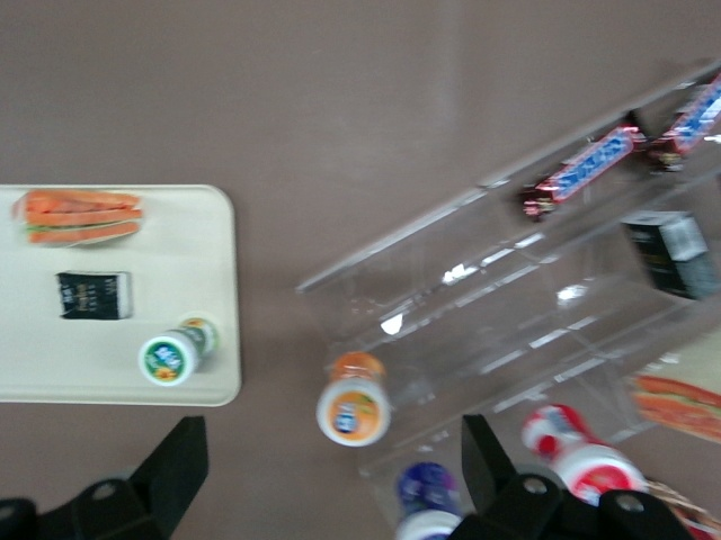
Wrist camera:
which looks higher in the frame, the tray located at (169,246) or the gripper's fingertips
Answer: The tray located at (169,246).
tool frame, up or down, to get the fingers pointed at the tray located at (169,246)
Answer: Up.
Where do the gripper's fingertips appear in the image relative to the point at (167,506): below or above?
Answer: Above.
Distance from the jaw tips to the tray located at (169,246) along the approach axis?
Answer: 36.2 centimeters.
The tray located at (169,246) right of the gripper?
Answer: Nope.
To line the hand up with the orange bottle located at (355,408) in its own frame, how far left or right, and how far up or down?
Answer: 0.1 centimeters right, 8.2 centimeters down.
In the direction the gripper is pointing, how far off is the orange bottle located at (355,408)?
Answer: 18.4 centimeters.
